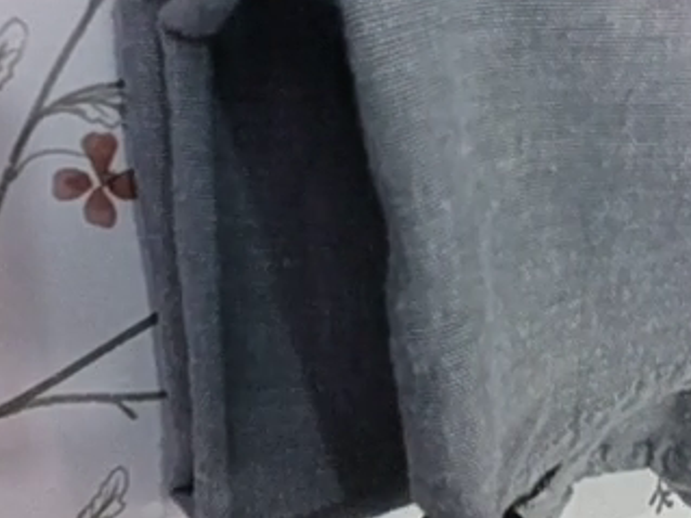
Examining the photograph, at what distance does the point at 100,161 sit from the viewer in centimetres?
9.4

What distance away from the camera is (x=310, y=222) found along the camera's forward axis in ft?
0.321

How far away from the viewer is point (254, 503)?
107 millimetres

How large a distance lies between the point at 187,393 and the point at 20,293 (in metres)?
0.027

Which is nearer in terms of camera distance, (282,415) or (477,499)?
(477,499)

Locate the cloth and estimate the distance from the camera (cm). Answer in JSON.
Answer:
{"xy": [609, 154], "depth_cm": 8.2}

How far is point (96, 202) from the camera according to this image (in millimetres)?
95

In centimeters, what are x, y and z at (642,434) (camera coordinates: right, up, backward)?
(5.1, -3.2, -12.2)

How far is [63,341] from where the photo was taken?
9.6 centimetres

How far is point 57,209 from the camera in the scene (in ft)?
0.303

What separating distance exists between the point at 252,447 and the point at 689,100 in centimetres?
7.6

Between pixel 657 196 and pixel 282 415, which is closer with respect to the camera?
pixel 657 196

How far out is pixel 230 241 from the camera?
96 mm

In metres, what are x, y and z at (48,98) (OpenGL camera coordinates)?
(-0.039, 0.019, -0.089)

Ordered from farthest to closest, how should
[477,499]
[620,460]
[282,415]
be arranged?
[620,460] > [282,415] > [477,499]

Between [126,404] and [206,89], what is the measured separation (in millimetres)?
46

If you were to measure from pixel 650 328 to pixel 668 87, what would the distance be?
1.27 inches

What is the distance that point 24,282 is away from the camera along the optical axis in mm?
92
